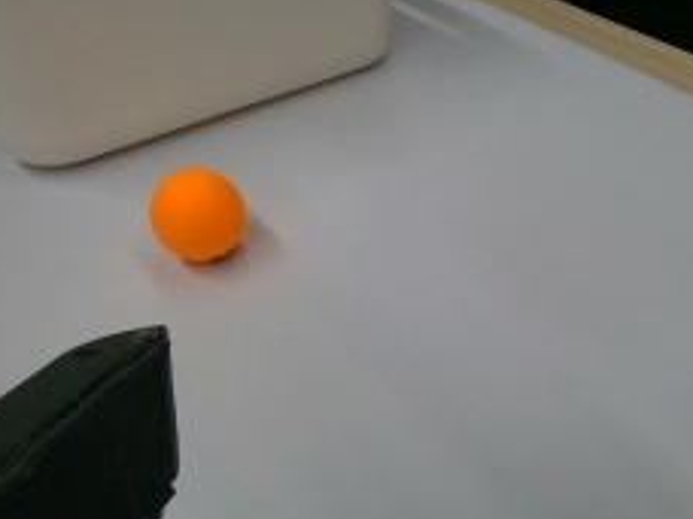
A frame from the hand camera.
How wide is the orange ball at pixel (196, 204), for grasping purposes?
1: 54 millimeters
2: 38 millimeters
2
How far back from the lens is the orange ball at pixel (196, 204)?
1: 273 millimeters
2: 129 millimeters
3: 578 millimeters
1
